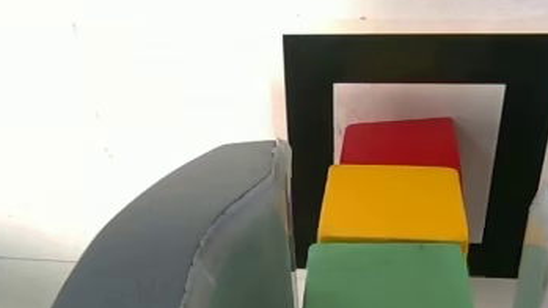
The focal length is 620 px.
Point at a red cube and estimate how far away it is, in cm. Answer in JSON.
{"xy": [415, 140], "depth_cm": 21.6}
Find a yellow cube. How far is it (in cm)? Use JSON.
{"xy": [372, 203], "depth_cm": 17.9}
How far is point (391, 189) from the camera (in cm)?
18.5
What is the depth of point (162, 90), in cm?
23.9
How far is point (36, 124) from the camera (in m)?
0.256
